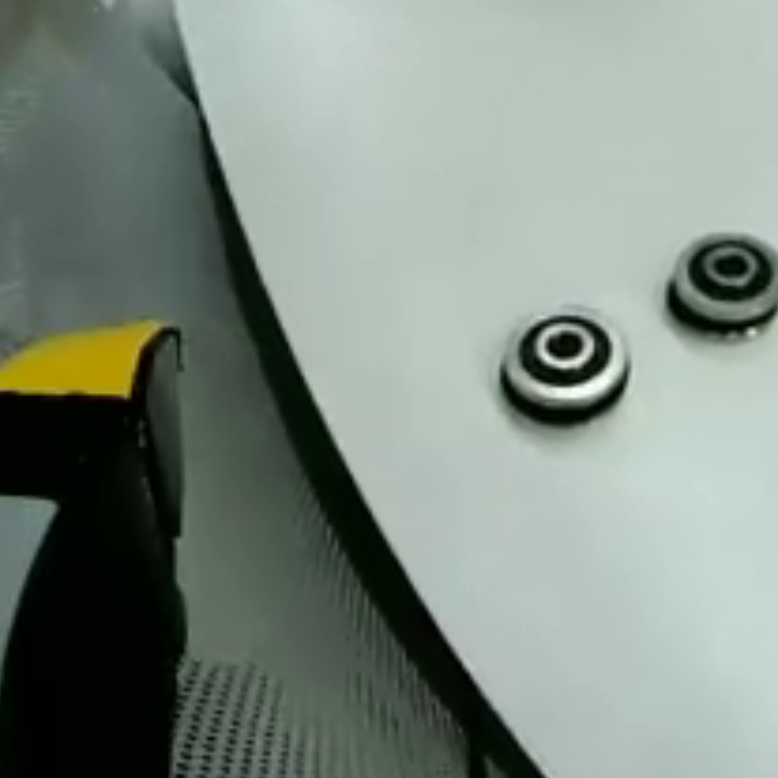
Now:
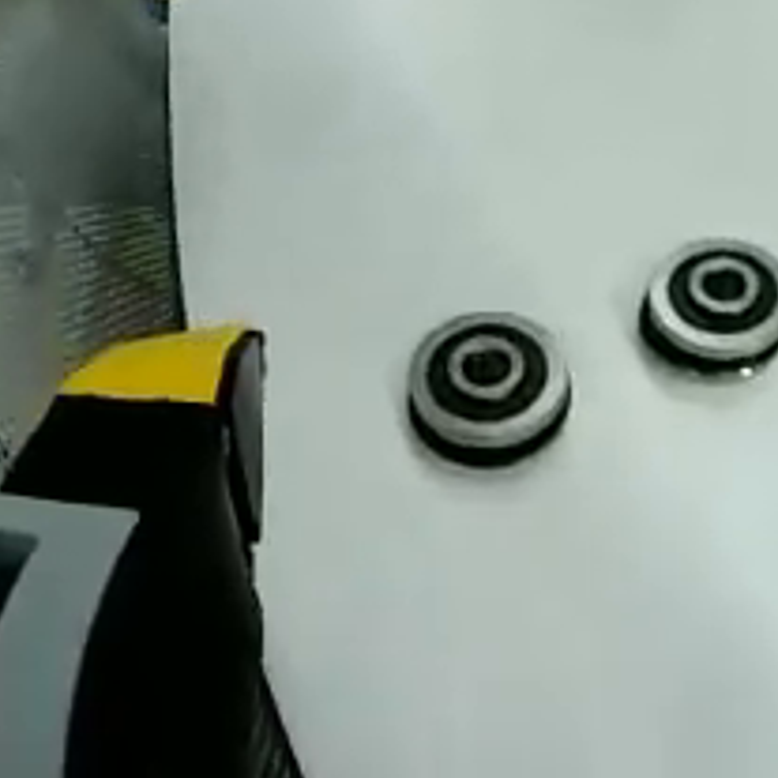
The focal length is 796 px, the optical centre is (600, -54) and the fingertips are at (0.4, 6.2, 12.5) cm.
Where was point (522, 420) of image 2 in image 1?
[595, 385]
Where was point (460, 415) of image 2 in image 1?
[548, 383]
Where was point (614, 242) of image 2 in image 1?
[639, 238]
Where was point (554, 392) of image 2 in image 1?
[617, 362]
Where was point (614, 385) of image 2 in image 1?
[654, 351]
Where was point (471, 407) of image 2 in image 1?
[556, 377]
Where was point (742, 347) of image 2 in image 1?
[748, 312]
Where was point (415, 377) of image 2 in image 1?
[507, 356]
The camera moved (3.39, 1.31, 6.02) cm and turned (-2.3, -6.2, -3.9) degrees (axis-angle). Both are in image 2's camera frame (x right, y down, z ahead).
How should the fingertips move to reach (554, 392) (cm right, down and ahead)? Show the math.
In image 1: (617, 362)
Lens distortion: noticeable, but triangulation still works here
Corrected for the turn = (617, 362) rotated by (2.3, 6.2, 3.9) degrees = (675, 328)
Parallax in x = 675 − 554 = 121 px
Pixels from centre = 675 − 600 = 75 px
Depth = (focal length × move right − pixels from centre × move ahead) ÷ parallax = (796 × 3.39 − 75 × 6.02) ÷ 121 = (2698.44 − 451.5) ÷ 121 = 2246.94 ÷ 121 = 18.6 cm
Right of the camera ≈ -1.2 cm
Down from the camera ≈ 11.8 cm
Offset = (right, down, depth) − fingertips = (-1.2, 11.8, 18.6) − (0.4, 6.2, 12.5) = (-1.6, 5.6, 6.1) cm
If I closed now, would that point be between the fingertips? no
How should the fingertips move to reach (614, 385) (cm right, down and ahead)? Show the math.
In image 1: (654, 351)
Lens distortion: noticeable, but triangulation still works here
Corrected for the turn = (654, 351) rotated by (2.3, 6.2, 3.9) degrees = (713, 321)
Parallax in x = 713 − 614 = 99 px
Pixels from centre = 713 − 600 = 113 px
Depth = (focal length × move right − pixels from centre × move ahead) ÷ parallax = (796 × 3.39 − 113 × 6.02) ÷ 99 = (2698.44 − 680.26) ÷ 99 = 2018.18 ÷ 99 = 20.4 cm
Right of the camera ≈ 0.4 cm
Down from the camera ≈ 12.6 cm
Offset = (right, down, depth) − fingertips = (0.4, 12.6, 20.4) − (0.4, 6.2, 12.5) = (0.0, 6.4, 7.9) cm
If I closed now, would that point be between the fingertips? no
